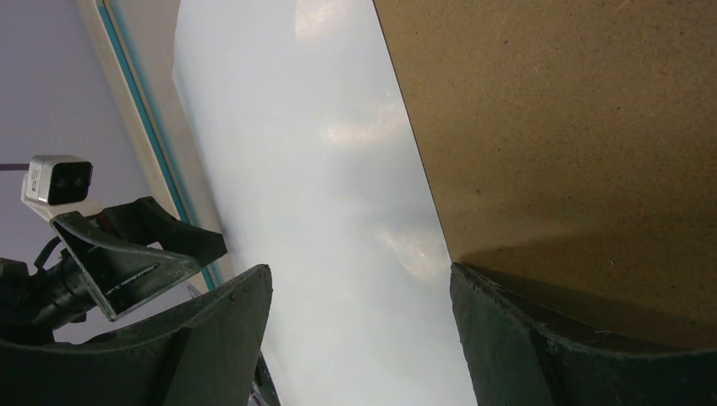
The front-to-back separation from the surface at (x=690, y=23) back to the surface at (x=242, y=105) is 0.185 m.
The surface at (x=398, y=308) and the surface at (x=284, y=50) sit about 0.149 m from each other.
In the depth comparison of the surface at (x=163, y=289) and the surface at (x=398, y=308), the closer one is the surface at (x=398, y=308).
